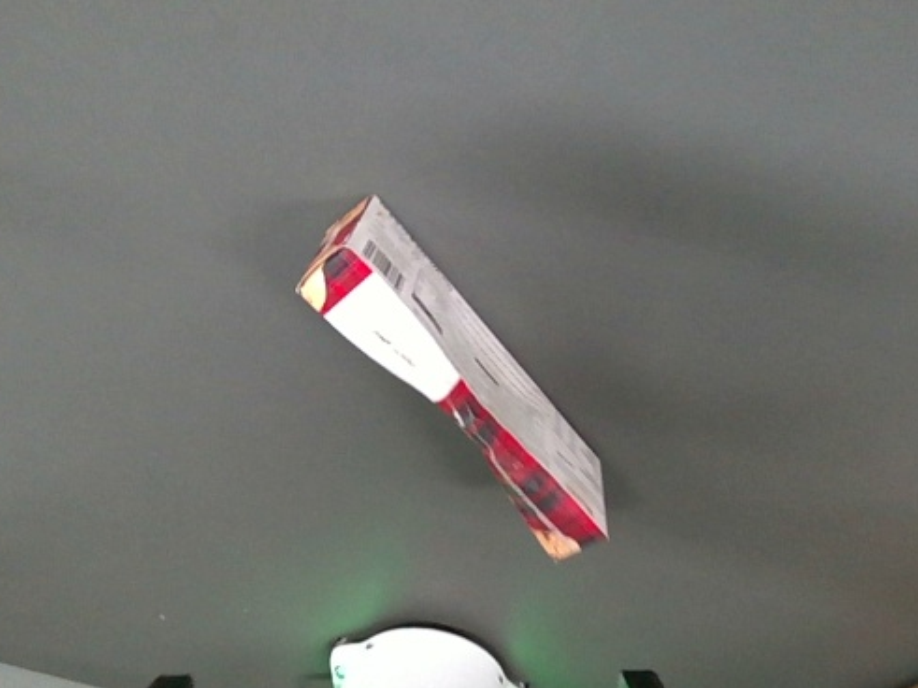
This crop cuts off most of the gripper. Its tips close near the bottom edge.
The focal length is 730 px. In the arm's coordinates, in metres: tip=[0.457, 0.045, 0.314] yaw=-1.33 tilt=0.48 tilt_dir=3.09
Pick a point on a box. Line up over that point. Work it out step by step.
Box: pixel (372, 285)
Spot straight below the gripper: (509, 212)
Error right in the picture ~ -0.063 m
Error up in the picture ~ -0.011 m
Picture right, in the arm's axes = (cos(yaw), sin(yaw)) = (cos(-1.33), sin(-1.33)) = (0.238, -0.971)
Picture up, in the arm's axes = (-sin(yaw), cos(yaw)) = (0.971, 0.238)
Move = error right * picture right + error up * picture up = -0.063 * (0.238, -0.971) + (-0.011) * (0.971, 0.238) = (-0.026, 0.059) m
Goal = tip + move = (0.457, 0.045) + (-0.026, 0.059) = (0.431, 0.104) m
Distance to move = sqrt((-0.026)**2 + 0.059**2) = 0.064 m
Lined up already (within 0.02 m)? 0.064 >= 0.02, so no
